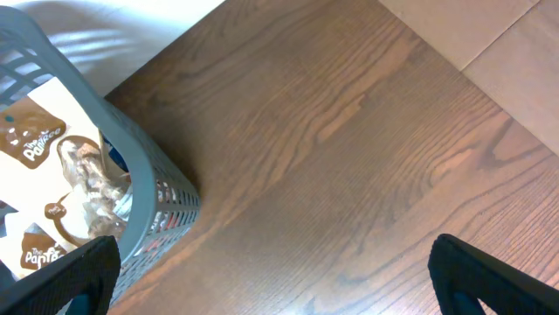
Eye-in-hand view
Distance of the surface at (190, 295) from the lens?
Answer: Looking through the camera, the surface at (190, 295) is about 472 mm away.
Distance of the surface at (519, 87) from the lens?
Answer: Looking through the camera, the surface at (519, 87) is about 490 mm away.
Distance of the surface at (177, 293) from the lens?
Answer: Looking through the camera, the surface at (177, 293) is about 474 mm away.
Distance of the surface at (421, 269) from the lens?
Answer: Looking through the camera, the surface at (421, 269) is about 449 mm away.
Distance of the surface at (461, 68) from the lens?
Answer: Looking through the camera, the surface at (461, 68) is about 506 mm away.
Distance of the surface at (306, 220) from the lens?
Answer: Looking through the camera, the surface at (306, 220) is about 480 mm away.
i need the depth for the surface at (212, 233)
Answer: From the viewpoint of this photo, the surface at (212, 233) is 489 mm away.
